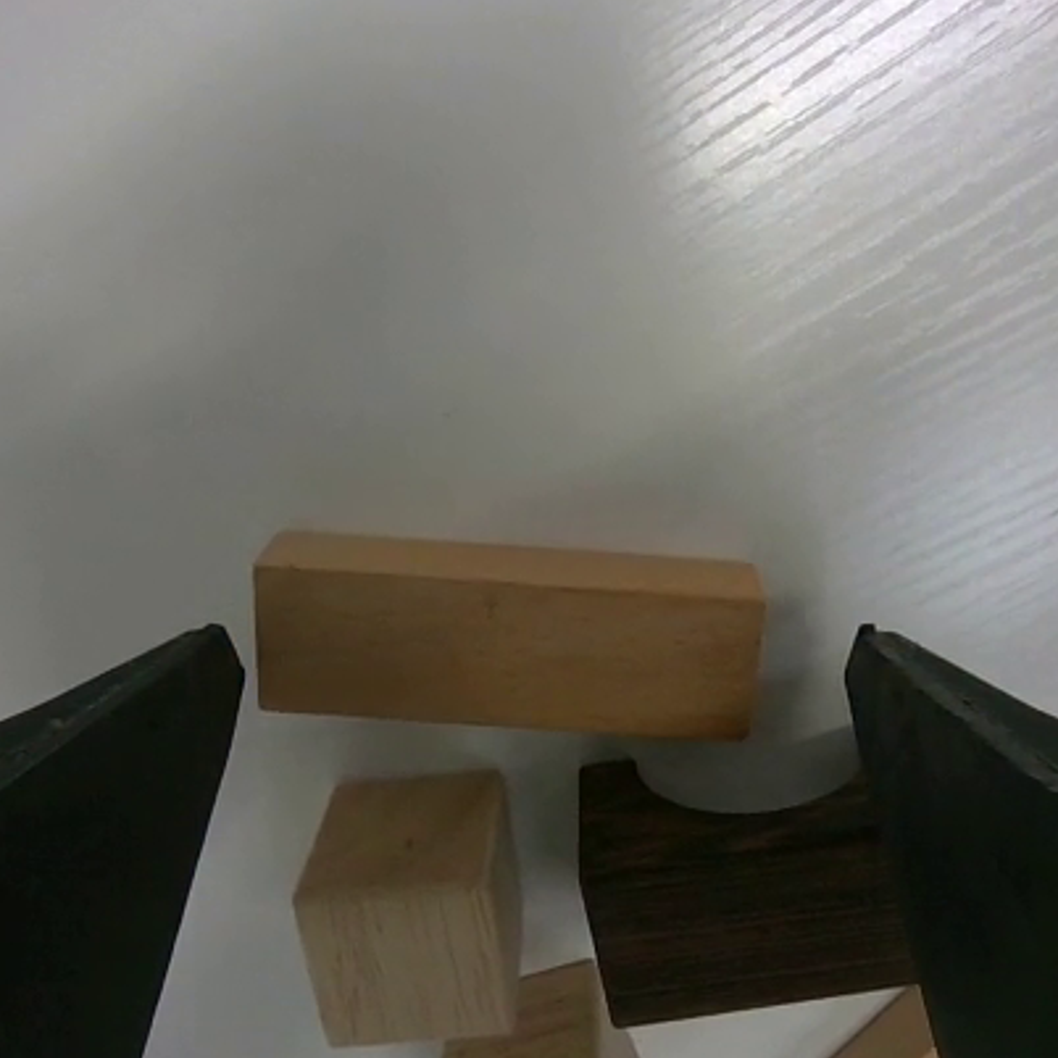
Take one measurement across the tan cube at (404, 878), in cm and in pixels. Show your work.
True size: about 4.0 cm
Edge pixels: (396, 781), (419, 1041)
Apparent size = sqrt((419 - 396)^2 + (1041 - 781)^2) = 261 px
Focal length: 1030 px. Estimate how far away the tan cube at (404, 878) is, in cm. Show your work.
Distance = focal length * true size / apparent size = 1030 * 4.0 / 261 = 15.8 cm
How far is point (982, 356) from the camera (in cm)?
15.0
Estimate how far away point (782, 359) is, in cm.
15.0
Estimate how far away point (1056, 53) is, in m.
0.14
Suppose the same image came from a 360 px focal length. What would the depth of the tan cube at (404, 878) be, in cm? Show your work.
Distance = focal length * true size / apparent size = 360 * 4.0 / 261 = 5.5 cm
